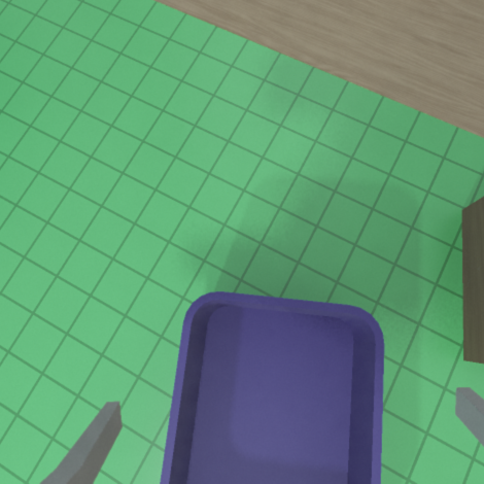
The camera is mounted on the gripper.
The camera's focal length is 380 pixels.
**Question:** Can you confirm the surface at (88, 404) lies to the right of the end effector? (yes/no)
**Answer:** no

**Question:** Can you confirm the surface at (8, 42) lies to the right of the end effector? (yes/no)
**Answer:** no

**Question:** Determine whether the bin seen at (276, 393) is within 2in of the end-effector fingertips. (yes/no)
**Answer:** no

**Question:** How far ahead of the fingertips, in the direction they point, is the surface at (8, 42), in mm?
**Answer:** 224mm

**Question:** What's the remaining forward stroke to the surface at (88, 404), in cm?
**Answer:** 11.6cm

